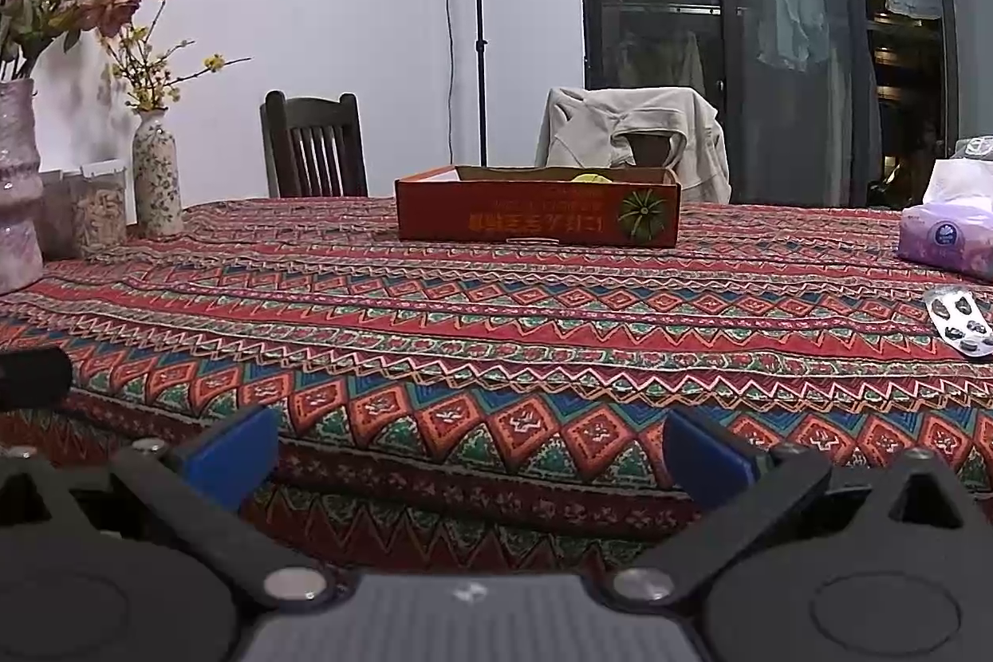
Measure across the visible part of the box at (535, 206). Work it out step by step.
Real span ≈ 31.8 cm
Endpoints: (397, 206), (679, 207)
Span in pixels = √((679 - 397)² + (207 - 206)²) = 282 px
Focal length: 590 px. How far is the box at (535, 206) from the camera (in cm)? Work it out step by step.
Distance = focal length × real span / span in pixels = 590 × 31.8 / 282 = 66.5 cm
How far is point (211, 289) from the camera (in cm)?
50.1
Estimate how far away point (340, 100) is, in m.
1.502
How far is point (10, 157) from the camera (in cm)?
48.6
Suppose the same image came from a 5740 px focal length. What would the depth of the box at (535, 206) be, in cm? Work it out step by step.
Distance = focal length × real span / span in pixels = 5740 × 31.8 / 282 = 647.3 cm
